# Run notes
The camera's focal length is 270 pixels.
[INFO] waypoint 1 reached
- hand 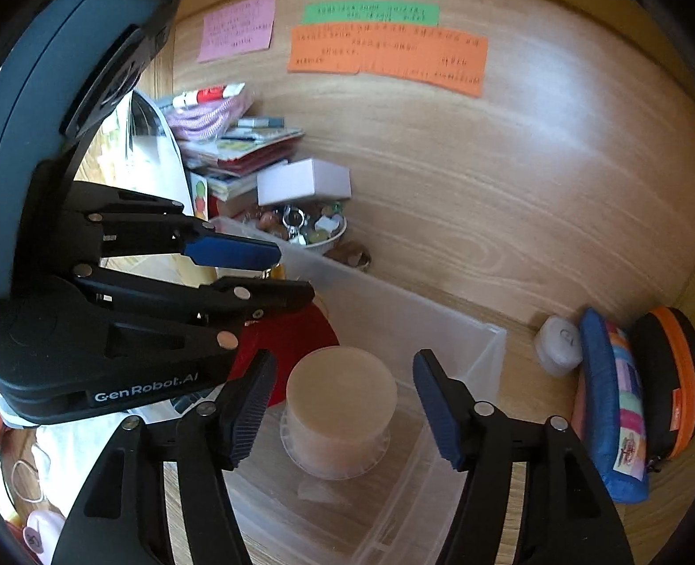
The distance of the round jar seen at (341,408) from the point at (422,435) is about 9 cm.
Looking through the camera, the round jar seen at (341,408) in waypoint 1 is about 11 cm away.
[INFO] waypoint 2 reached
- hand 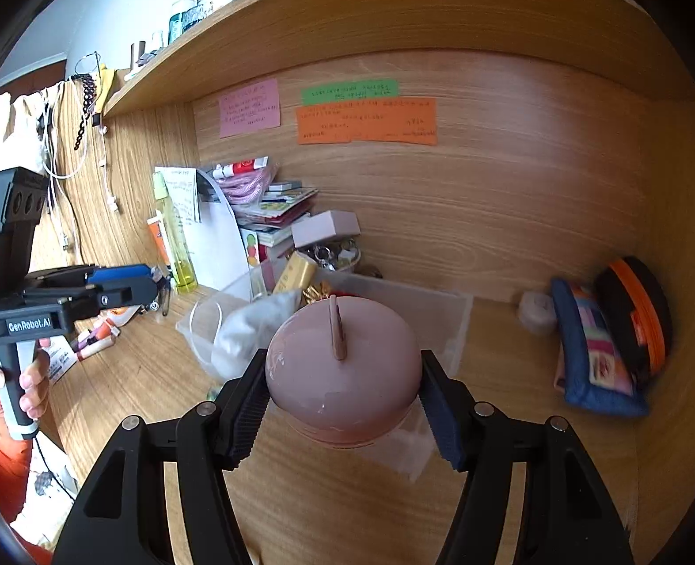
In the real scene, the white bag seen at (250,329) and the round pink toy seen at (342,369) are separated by 16 cm, point to point.
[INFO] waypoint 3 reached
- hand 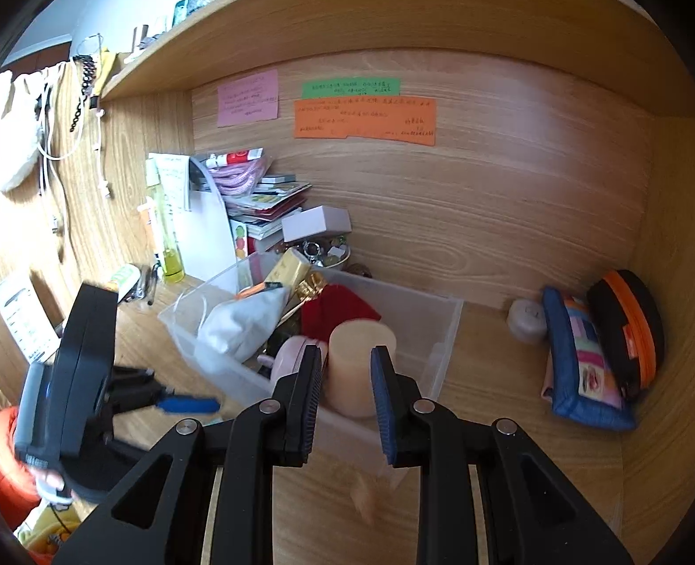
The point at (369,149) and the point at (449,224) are 15 cm apart.
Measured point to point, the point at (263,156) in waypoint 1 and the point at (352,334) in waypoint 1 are 19 cm apart.
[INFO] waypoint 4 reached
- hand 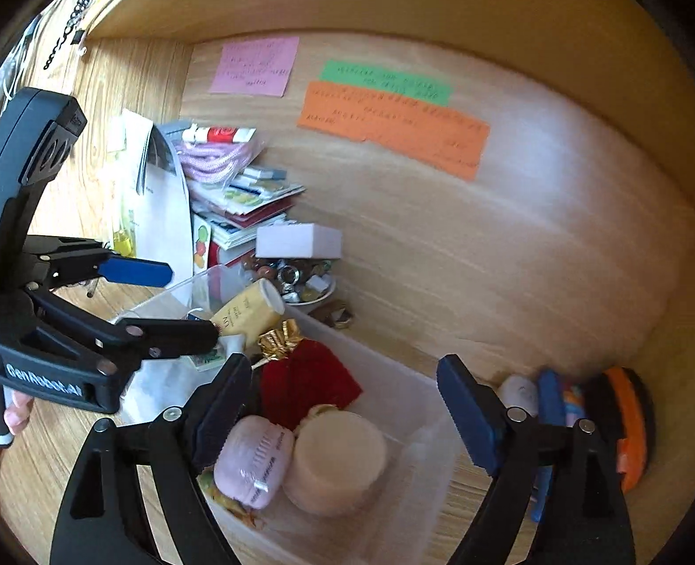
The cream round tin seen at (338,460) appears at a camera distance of 13 cm.
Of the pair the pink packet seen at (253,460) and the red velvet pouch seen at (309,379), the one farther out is the red velvet pouch.
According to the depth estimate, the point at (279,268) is 29 cm from the camera.
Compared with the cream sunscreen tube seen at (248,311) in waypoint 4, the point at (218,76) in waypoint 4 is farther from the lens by 9 cm.
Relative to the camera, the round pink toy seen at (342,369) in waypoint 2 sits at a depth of 9 cm.
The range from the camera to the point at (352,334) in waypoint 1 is 22 cm.
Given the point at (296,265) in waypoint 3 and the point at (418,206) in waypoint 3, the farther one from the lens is the point at (418,206) in waypoint 3.
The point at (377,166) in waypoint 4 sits 27 cm from the camera.
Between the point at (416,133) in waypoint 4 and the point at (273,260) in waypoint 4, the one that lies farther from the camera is the point at (273,260) in waypoint 4.
